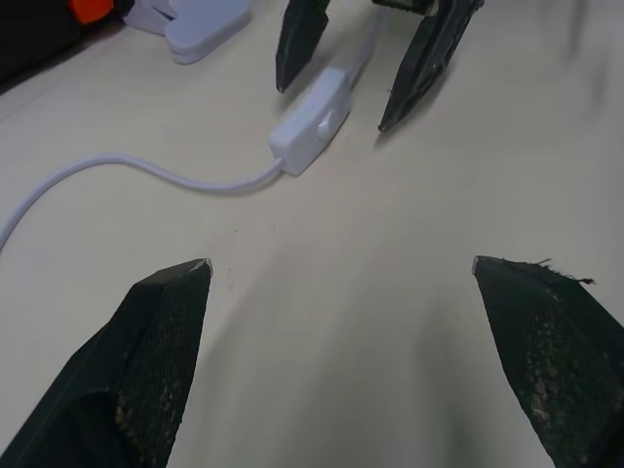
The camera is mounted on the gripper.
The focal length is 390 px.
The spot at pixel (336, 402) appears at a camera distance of 13 cm.
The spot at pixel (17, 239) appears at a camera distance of 20 cm.
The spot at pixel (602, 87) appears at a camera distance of 20 cm.
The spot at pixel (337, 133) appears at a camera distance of 21 cm.
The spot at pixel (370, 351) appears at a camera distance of 14 cm.
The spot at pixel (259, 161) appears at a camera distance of 21 cm.
